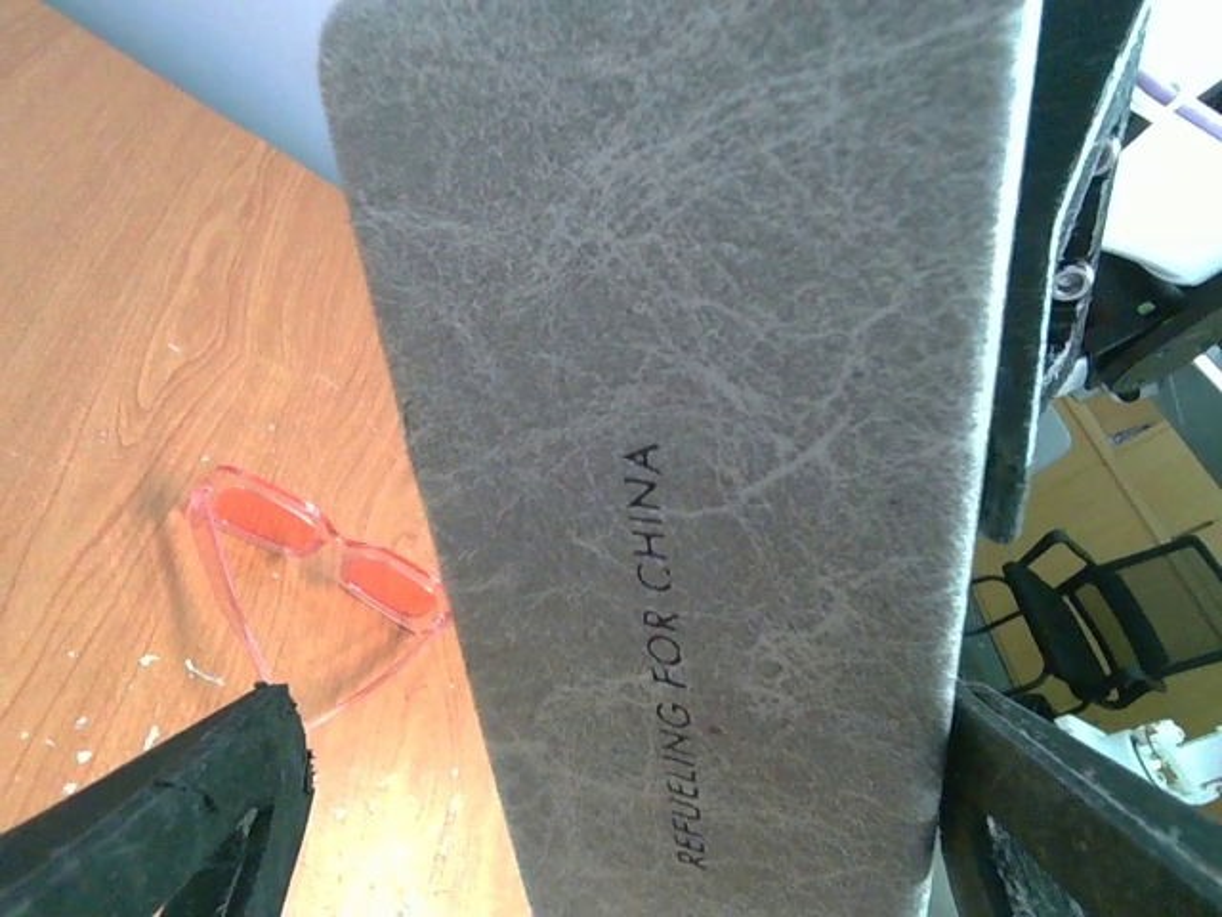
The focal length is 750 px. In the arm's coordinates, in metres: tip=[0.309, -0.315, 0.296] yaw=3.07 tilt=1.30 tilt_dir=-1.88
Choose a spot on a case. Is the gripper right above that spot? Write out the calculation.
Case: at (707, 421)
Where the gripper would land: (615, 734)
Offset right in the image ~ -0.018 m, ignoring height (the point only appears right of the landing spot because of the viewpoint)
Offset up in the image ~ 0.015 m
Image right, in the arm's axes = (cos(yaw), sin(yaw)) = (cos(3.07), sin(3.07)) = (-0.997, 0.072)
Image up, in the arm's axes = (-sin(yaw), cos(yaw)) = (-0.072, -0.997)
Move = offset right * image right + offset up * image up = -0.018 * (-0.997, 0.072) + 0.015 * (-0.072, -0.997) = (0.017, -0.016) m
Goal = tip + move = (0.309, -0.315) + (0.017, -0.016) = (0.326, -0.331) m
Distance to move = sqrt(0.017**2 + (-0.016)**2) = 0.023 m
Lined up (within 0.02 m)? 0.023 >= 0.02, so no
